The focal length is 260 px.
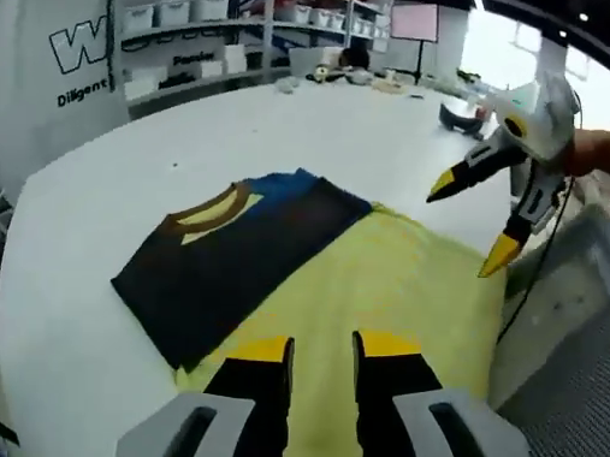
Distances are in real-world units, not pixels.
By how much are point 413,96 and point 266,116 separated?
90.0 cm

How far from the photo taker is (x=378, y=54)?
3.666m

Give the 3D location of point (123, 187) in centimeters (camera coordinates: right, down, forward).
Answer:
(-36.1, -7.7, 40.7)

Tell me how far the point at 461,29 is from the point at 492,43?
715 millimetres

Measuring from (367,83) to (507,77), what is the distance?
4.570 metres

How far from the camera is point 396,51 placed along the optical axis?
3.775m

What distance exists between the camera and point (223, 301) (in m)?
0.238

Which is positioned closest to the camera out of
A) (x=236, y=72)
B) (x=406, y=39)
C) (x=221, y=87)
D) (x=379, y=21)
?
(x=406, y=39)

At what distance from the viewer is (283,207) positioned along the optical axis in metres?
0.354

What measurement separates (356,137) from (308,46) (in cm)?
360.5

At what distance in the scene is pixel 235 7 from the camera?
2.008 meters

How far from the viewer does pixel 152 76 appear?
1.512m

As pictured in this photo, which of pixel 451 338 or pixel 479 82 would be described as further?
pixel 479 82

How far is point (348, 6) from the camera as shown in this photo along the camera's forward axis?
2532 mm

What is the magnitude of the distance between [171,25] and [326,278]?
2217 millimetres

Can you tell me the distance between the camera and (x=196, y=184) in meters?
0.407

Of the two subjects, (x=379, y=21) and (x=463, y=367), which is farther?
(x=379, y=21)

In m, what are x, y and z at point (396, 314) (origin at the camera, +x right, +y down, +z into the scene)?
(0.089, 0.086, 0.231)

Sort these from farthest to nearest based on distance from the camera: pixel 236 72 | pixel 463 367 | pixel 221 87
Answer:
pixel 221 87
pixel 236 72
pixel 463 367

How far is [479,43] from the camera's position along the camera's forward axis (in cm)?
318.2

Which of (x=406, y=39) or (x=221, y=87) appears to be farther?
(x=221, y=87)

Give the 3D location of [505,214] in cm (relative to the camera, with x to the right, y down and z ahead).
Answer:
(36.9, -2.2, 36.4)

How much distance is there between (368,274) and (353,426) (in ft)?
0.531
